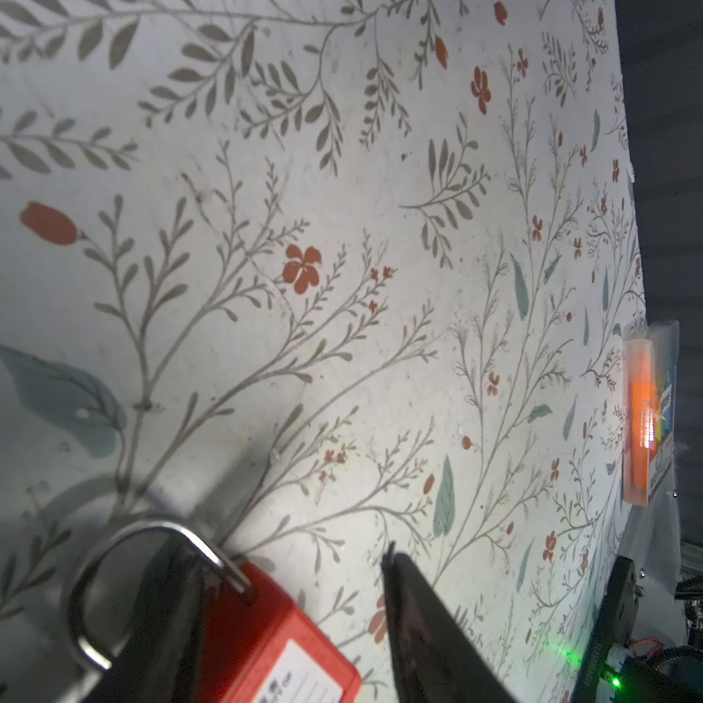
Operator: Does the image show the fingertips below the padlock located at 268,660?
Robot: no
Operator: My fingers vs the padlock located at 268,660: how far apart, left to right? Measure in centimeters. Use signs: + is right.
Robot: -0.5
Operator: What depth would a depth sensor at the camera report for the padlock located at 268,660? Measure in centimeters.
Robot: 9.3
